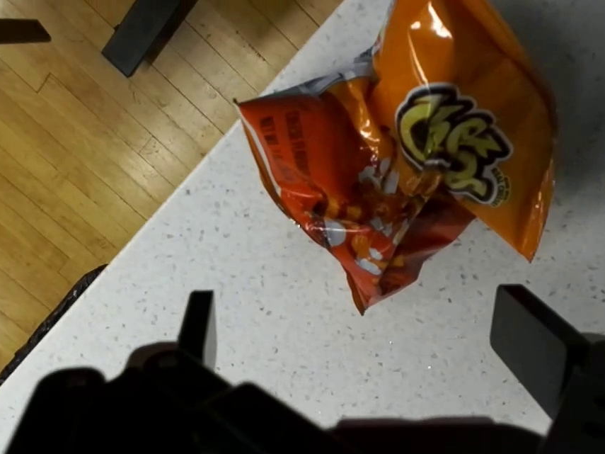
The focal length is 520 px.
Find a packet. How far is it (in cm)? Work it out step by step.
Location: (402, 146)
Endpoints: (306, 232), (539, 80)
Size in pixels = √((539 − 306)² + (232 − 80)²) = 278 px
Real size ≈ 9.9 cm
Depth = focal length × real size ÷ size in pixels = 520 × 9.9 ÷ 278 = 18.5 cm
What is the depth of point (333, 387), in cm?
28.5
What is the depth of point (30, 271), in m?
1.384
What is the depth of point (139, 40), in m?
1.022
